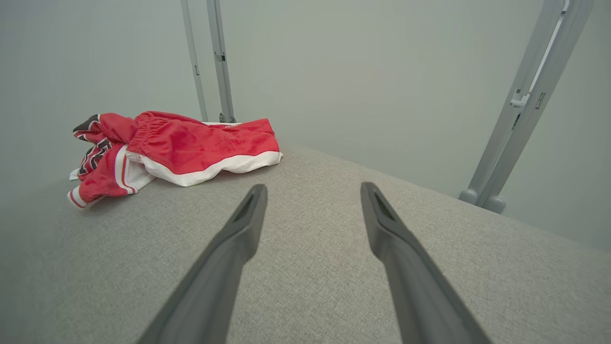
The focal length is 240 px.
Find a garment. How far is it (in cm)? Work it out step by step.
Position in the image: (191, 145)
Endpoints: (81, 163), (269, 123)
Apparent span = √((269 - 81)² + (163 - 123)²) = 192 px
Physical span ≈ 34.0 cm
Distance = focal length · physical span / apparent span = 240 · 34.0 / 192 = 42.5 cm
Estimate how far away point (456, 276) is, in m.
0.23
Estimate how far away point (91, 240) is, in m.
0.28
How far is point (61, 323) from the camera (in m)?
0.20
